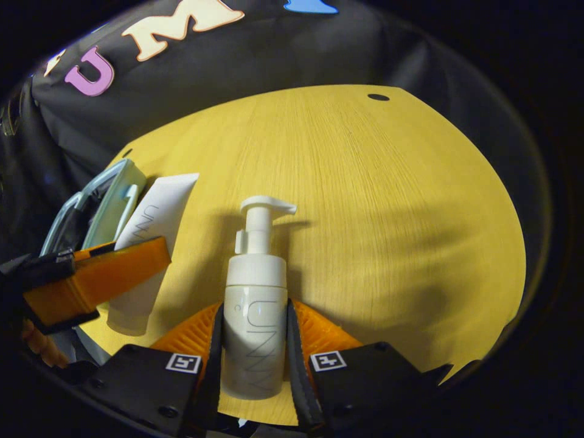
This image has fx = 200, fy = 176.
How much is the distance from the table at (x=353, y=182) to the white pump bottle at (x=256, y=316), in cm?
roughly 20.9 cm
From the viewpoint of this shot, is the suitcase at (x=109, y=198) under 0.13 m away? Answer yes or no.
no
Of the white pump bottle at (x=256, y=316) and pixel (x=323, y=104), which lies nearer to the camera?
the white pump bottle at (x=256, y=316)
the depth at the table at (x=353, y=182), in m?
roughly 0.243 m
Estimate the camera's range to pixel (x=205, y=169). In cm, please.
roughly 32.9 cm
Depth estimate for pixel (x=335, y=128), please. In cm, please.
roughly 32.2 cm
